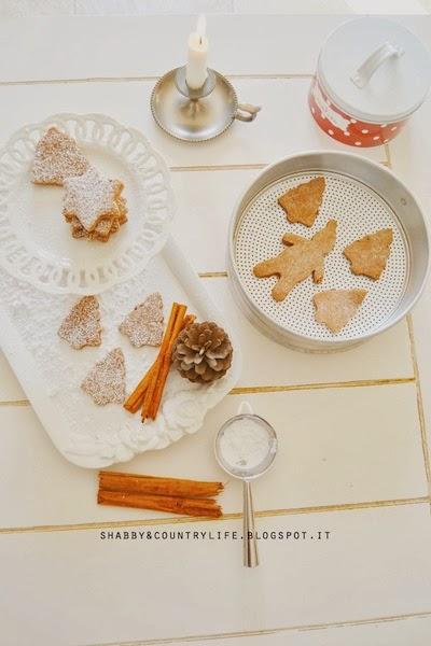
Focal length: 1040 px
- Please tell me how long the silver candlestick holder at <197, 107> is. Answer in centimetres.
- 9.2cm, roughly.
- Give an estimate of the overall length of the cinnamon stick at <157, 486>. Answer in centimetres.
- I'd guess 9.7cm.
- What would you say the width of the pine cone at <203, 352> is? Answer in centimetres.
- That'd be about 4.7cm.
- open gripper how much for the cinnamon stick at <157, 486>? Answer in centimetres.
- It's about 1.4cm across.
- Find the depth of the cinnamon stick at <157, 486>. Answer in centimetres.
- The depth is 82.3cm.
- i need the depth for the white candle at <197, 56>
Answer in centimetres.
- The camera is 84.4cm from the white candle at <197, 56>.
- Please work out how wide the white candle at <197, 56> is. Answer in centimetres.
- Looks like 1.6cm.
